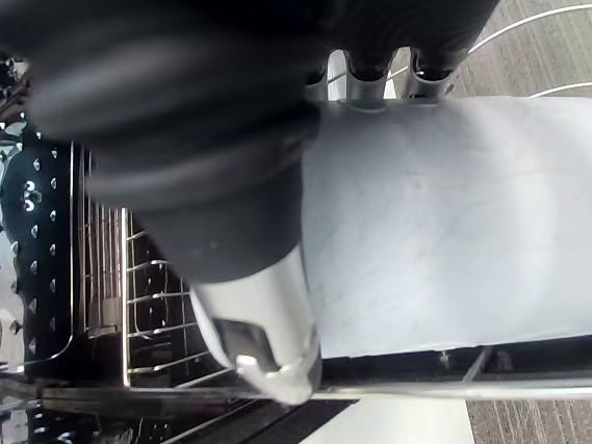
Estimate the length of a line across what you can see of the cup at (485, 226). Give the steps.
Actual size ≈ 7.7 cm
Edges: (480, 98), (490, 344)
Size in the image = sqrt((490 - 480)^2 + (344 - 98)^2) = 246 px
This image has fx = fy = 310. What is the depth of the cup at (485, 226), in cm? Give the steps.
Distance = focal length * actual size / size in the image = 310 * 7.7 / 246 = 9.7 cm
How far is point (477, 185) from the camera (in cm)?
9.4
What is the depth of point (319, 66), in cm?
6.5
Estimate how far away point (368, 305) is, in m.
0.093
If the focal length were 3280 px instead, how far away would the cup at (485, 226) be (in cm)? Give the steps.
Distance = focal length * actual size / size in the image = 3280 * 7.7 / 246 = 102.7 cm
